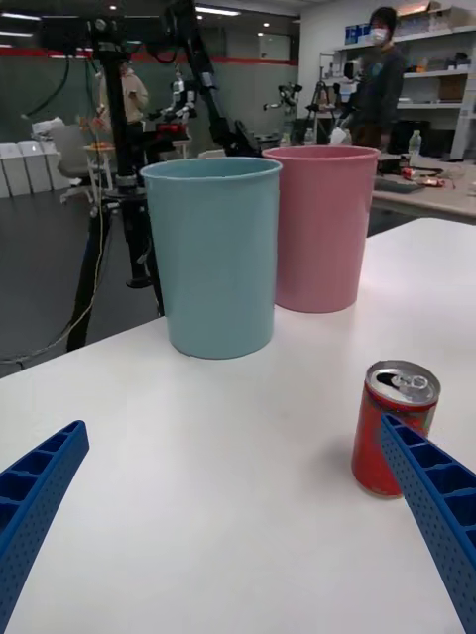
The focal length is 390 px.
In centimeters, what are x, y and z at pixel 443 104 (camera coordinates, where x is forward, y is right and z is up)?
(597.3, 321.8, 333.3)

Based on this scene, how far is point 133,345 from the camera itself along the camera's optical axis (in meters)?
0.533

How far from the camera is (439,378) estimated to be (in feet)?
1.461

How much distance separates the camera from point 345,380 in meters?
0.450

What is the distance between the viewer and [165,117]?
5.447 m

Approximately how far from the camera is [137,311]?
96.85 inches

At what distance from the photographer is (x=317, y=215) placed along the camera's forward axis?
51.5 cm

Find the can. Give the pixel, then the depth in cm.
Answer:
(373, 448), 29.6 cm

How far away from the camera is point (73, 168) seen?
518.1cm

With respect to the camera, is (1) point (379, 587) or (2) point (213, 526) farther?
(2) point (213, 526)

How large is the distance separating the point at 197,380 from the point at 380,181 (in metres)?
1.755

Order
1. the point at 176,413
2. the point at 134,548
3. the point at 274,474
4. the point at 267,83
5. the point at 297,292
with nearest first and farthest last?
the point at 134,548 → the point at 274,474 → the point at 176,413 → the point at 297,292 → the point at 267,83

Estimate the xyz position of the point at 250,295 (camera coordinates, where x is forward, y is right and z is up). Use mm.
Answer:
(462, 17, 28)

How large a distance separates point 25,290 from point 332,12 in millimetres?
7547

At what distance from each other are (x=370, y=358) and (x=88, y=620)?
0.385 meters

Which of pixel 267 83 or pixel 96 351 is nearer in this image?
pixel 96 351

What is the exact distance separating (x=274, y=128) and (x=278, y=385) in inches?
325.06

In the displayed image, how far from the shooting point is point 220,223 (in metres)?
0.404
